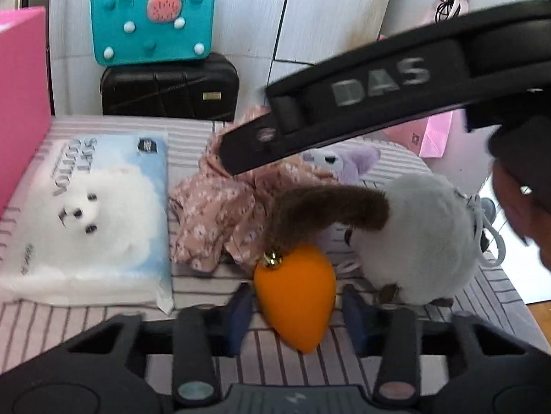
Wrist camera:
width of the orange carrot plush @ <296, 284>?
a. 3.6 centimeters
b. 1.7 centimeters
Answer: a. 3.6 centimeters
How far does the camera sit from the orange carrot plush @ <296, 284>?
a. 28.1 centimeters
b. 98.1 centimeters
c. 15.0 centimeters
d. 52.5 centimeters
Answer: c. 15.0 centimeters
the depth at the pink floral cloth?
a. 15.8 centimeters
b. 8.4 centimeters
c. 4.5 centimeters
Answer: a. 15.8 centimeters
